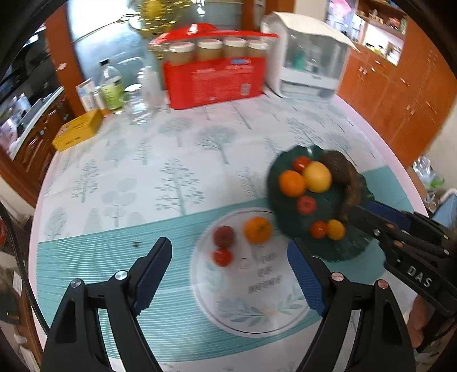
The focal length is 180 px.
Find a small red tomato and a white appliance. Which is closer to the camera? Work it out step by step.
Small red tomato: pixel (307, 205), depth ≈ 25.9 cm
White appliance: pixel (305, 62), depth ≈ 39.1 cm
Compare the depths: 25.9 < 39.1
Closer: small red tomato
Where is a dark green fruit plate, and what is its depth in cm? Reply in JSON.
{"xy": [294, 225], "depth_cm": 26.0}
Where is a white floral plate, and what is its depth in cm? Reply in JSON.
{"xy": [254, 297], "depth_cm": 21.5}
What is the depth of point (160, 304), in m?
0.204
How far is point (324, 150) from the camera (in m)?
0.336
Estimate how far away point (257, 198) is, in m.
0.300
